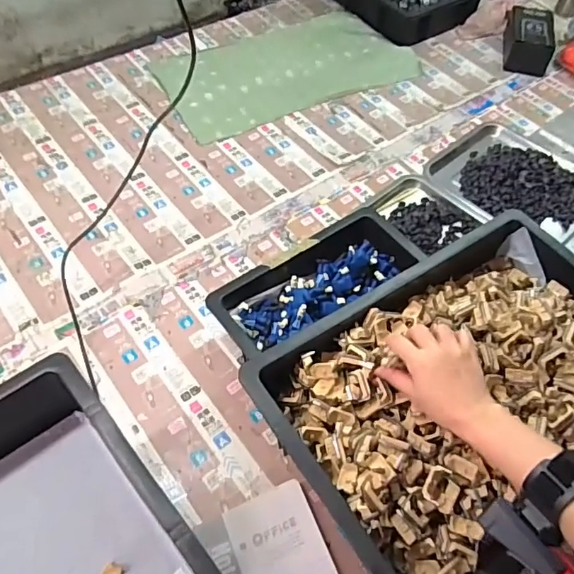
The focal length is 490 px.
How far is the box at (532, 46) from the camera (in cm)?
124.6
